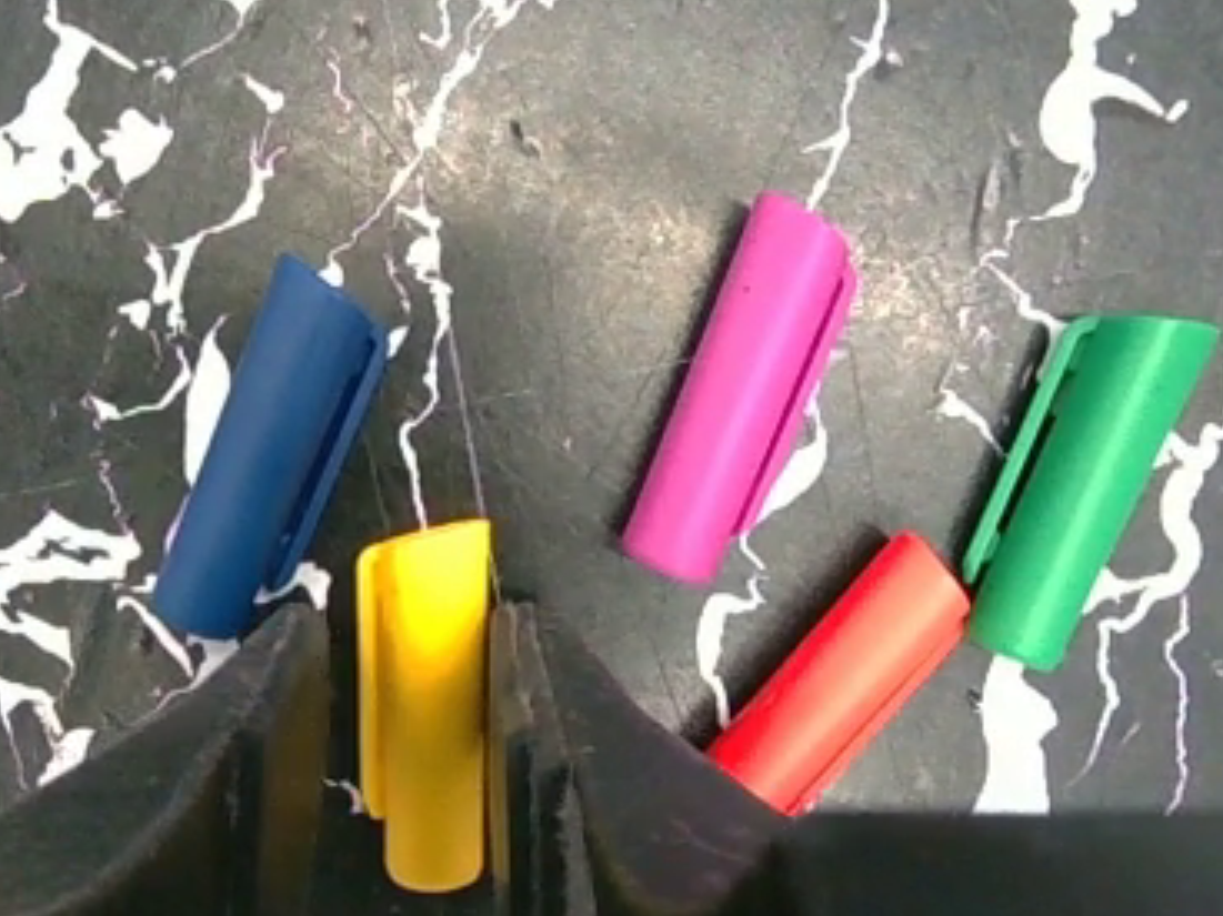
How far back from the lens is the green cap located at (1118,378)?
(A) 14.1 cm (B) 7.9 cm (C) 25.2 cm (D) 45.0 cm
(A)

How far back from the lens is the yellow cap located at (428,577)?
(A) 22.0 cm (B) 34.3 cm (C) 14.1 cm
(C)

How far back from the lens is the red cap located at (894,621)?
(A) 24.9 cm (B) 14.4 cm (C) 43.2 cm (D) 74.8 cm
(B)

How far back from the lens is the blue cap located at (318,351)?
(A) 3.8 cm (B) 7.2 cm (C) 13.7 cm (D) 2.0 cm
(C)

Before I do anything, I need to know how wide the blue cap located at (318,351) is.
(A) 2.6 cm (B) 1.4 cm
(B)

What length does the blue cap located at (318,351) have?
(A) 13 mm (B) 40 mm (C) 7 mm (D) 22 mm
(B)

